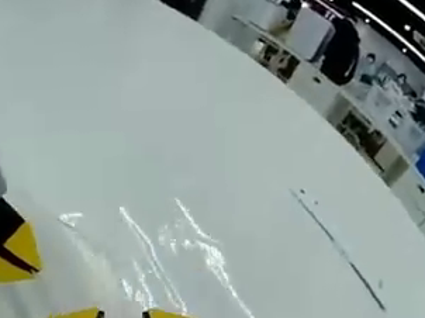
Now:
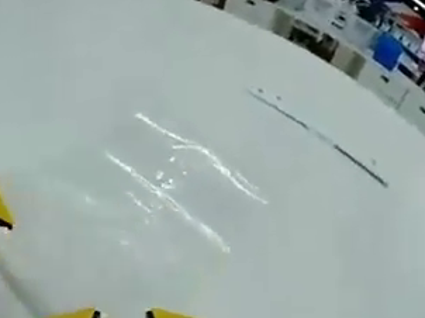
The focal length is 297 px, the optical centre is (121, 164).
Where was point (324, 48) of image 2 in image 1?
[373, 140]
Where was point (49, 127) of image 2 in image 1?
[101, 180]
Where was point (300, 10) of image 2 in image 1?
[361, 100]
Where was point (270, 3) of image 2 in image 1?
[335, 85]
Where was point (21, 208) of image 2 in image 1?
[56, 255]
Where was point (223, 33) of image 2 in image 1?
[283, 114]
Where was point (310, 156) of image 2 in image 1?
[322, 269]
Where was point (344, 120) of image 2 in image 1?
[366, 235]
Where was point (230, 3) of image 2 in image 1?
[296, 76]
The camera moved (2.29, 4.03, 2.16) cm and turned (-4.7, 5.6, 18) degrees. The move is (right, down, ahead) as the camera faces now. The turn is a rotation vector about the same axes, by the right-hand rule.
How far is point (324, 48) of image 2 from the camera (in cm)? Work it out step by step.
In image 1: (373, 140)
Lens distortion: too large to triangulate
Depth ~ 324.2 cm
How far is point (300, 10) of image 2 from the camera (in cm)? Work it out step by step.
In image 1: (361, 100)
Lens distortion: too large to triangulate
Depth ~ 172.5 cm
